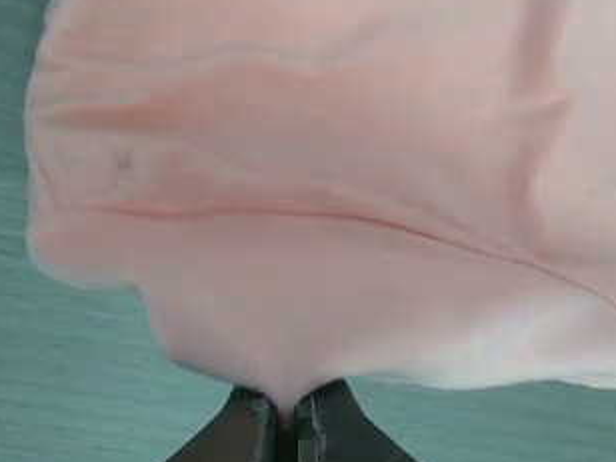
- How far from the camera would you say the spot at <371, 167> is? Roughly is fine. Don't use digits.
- Two hundred eighty-four millimetres.
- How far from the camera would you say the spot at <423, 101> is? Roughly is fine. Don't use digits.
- Two hundred eighty-seven millimetres.
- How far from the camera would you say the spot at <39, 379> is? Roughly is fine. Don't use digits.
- Two hundred ninety-five millimetres.
